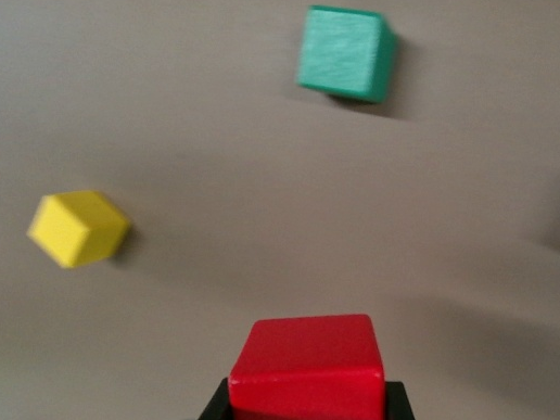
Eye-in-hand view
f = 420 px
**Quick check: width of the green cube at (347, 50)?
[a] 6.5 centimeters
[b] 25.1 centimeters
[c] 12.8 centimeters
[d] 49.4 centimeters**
[a]

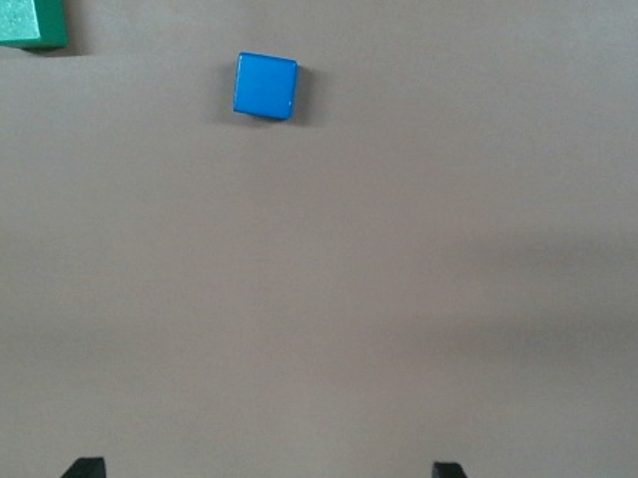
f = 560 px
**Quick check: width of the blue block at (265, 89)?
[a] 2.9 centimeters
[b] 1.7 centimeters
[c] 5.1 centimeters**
[c]

